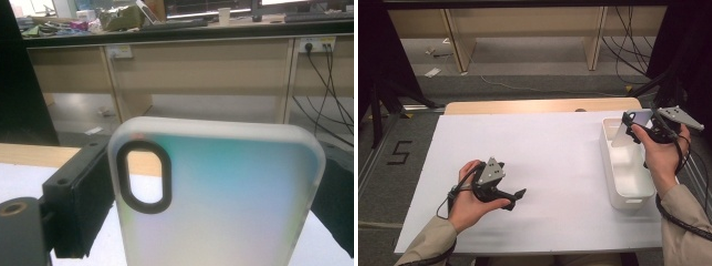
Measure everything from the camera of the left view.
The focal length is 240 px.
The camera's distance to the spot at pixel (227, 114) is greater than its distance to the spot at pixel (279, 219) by 2018 millimetres.
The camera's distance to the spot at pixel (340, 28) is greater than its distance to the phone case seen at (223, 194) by 1048 millimetres.
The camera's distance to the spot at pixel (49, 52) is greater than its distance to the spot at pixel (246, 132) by 1675 millimetres.
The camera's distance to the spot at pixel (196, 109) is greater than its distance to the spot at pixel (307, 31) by 1048 millimetres.
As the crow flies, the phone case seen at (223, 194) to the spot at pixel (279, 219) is 23 millimetres.
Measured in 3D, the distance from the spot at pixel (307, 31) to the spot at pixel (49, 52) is 1678 millimetres.
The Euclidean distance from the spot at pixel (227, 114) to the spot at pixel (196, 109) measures 311 millimetres.
